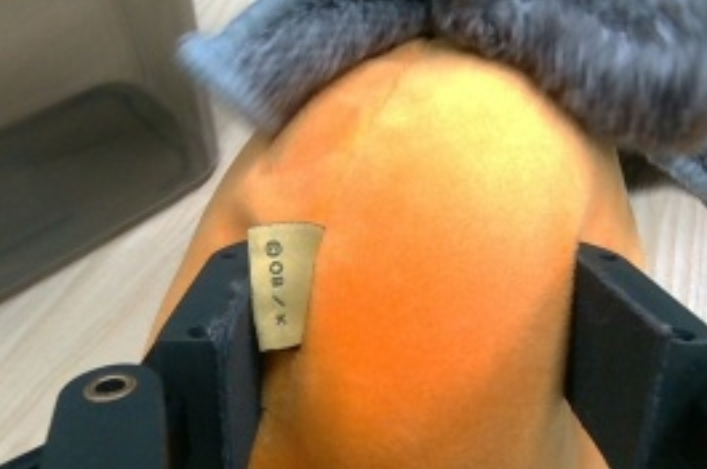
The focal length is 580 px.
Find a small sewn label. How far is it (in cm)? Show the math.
Location: (284, 283)
Endpoints: (285, 225), (285, 347)
Apparent size = 347 - 225 = 122 px
True size ≈ 1.9 cm
Depth = focal length * true size / apparent size = 580 * 1.9 / 122 = 9.0 cm
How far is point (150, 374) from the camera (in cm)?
6.7
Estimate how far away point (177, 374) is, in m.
0.07
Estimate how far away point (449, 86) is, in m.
0.09
